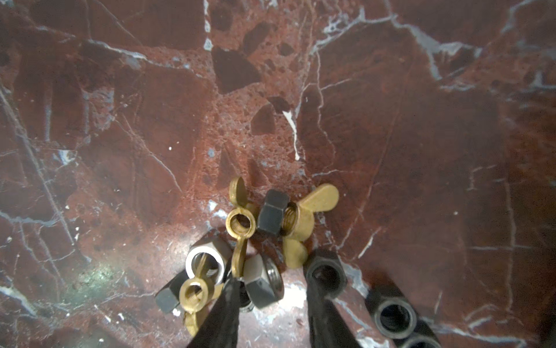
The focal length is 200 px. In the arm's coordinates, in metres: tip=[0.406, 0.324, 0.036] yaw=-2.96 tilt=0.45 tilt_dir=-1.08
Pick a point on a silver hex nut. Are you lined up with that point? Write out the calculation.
Silver hex nut: pixel (206, 259)
Spot straight below the gripper: (274, 283)
Gap right in the picture ≈ -0.041 m
Gap up in the picture ≈ 0.005 m
Picture right, in the arm's axes = (cos(yaw), sin(yaw)) = (cos(-2.96), sin(-2.96)) = (-0.984, -0.181)
Picture up, in the arm's axes = (-sin(yaw), cos(yaw)) = (0.181, -0.984)
Move = gap right × picture right + gap up × picture up = -0.041 × (-0.984, -0.181) + 0.005 × (0.181, -0.984) = (0.041, 0.003) m
New position = tip + move = (0.406, 0.324) + (0.041, 0.003) = (0.447, 0.327) m
Length of the move = √(0.041² + 0.003²) = 0.041 m
Lined up (within 0.02 m)? 0.041 ≥ 0.02, so no
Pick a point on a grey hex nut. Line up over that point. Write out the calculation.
Grey hex nut: pixel (263, 286)
Spot straight below the gripper: (274, 283)
Gap right in the picture ≈ -0.005 m
Gap up in the picture ≈ 0.000 m
Picture right, in the arm's axes = (cos(yaw), sin(yaw)) = (cos(-2.96), sin(-2.96)) = (-0.984, -0.181)
Picture up, in the arm's axes = (-sin(yaw), cos(yaw)) = (0.181, -0.984)
Move = gap right × picture right + gap up × picture up = -0.005 × (-0.984, -0.181) + 0.000 × (0.181, -0.984) = (0.005, 0.001) m
New position = tip + move = (0.406, 0.324) + (0.005, 0.001) = (0.411, 0.325) m
Length of the move = √(0.005² + 0.001²) = 0.005 m
Lined up before the move (within 0.02 m)? 0.005 < 0.02, so yes
